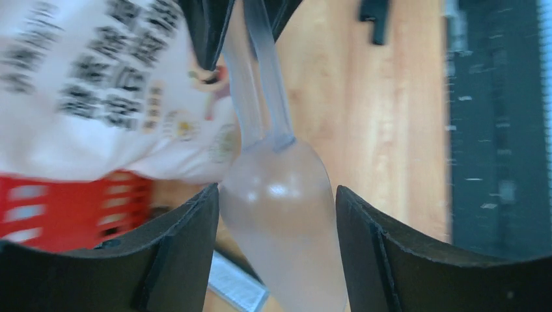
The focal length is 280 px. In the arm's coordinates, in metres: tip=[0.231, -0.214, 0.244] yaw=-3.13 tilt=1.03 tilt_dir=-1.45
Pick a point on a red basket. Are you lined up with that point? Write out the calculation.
Red basket: at (60, 217)
Where the gripper would land if lowered straight down: (278, 191)
Gap right in the picture ≈ -0.207 m
Gap up in the picture ≈ -0.025 m
Picture right, in the arm's axes = (cos(yaw), sin(yaw)) = (cos(-3.13), sin(-3.13)) = (-1.000, -0.012)
Picture up, in the arm's axes = (-sin(yaw), cos(yaw)) = (0.012, -1.000)
Move = gap right × picture right + gap up × picture up = -0.207 × (-1.000, -0.012) + (-0.025) × (0.012, -1.000) = (0.207, 0.027) m
Target = tip + move = (0.231, -0.214) + (0.207, 0.027) = (0.438, -0.187) m
Distance to move = √(0.207² + 0.027²) = 0.209 m
Lined up (within 0.02 m)? 0.209 ≥ 0.02, so no
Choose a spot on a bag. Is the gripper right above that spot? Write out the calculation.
Bag: at (114, 104)
Where the gripper would land if lowered straight down: (278, 191)
Gap right in the picture ≈ -0.144 m
Gap up in the picture ≈ 0.069 m
Picture right, in the arm's axes = (cos(yaw), sin(yaw)) = (cos(-3.13), sin(-3.13)) = (-1.000, -0.012)
Picture up, in the arm's axes = (-sin(yaw), cos(yaw)) = (0.012, -1.000)
Move = gap right × picture right + gap up × picture up = -0.144 × (-1.000, -0.012) + 0.069 × (0.012, -1.000) = (0.145, -0.067) m
Target = tip + move = (0.231, -0.214) + (0.145, -0.067) = (0.376, -0.281) m
Distance to move = √(0.145² + (-0.067)²) = 0.160 m
Lined up (within 0.02 m)? 0.160 ≥ 0.02, so no
